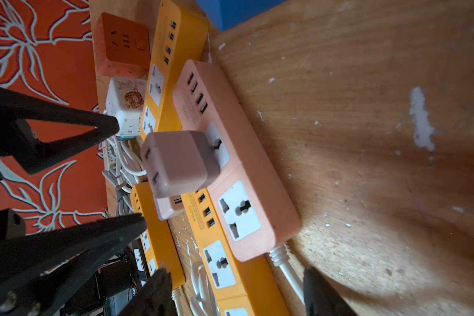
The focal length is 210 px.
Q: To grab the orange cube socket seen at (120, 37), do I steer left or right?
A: Left
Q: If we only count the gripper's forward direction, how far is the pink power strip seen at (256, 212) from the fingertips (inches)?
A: Approx. 1.8 in
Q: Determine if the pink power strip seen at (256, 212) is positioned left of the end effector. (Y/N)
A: N
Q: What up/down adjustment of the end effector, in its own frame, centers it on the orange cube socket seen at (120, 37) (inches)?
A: Up: 4.2 in
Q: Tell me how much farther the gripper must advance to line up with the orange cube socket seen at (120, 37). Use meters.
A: Approx. 0.259 m
